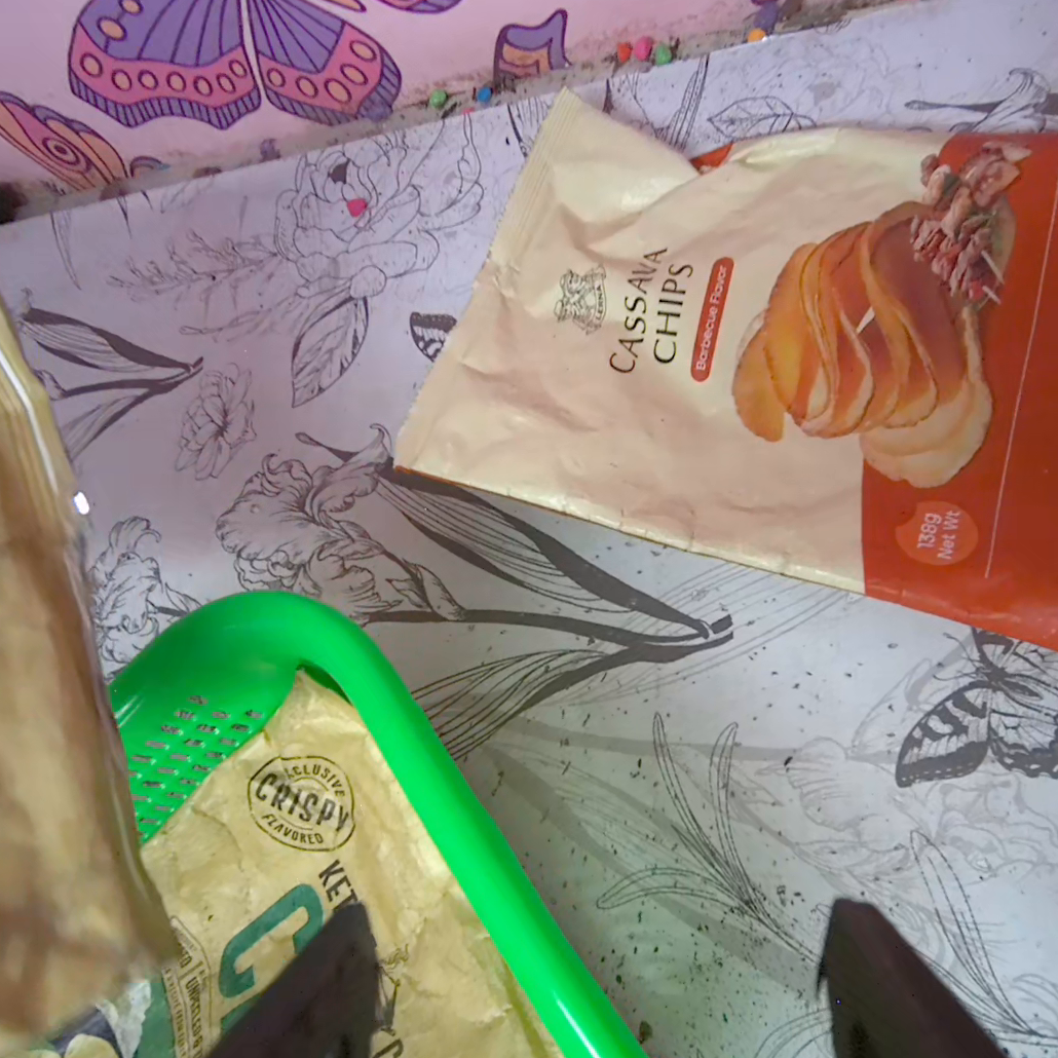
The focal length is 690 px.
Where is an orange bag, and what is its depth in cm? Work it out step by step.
Pixel: (837, 361)
Opposite edges: (776, 570), (841, 130)
Apparent span = √((841 - 776)² + (570 - 130)²) = 445 px
True span ≈ 18.2 cm
Depth = focal length · true span / apparent span = 690 · 18.2 / 445 = 28.2 cm
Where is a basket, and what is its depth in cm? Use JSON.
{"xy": [200, 689], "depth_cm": 24.8}
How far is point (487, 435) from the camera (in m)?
0.29
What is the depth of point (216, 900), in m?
0.29
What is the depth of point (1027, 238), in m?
0.25
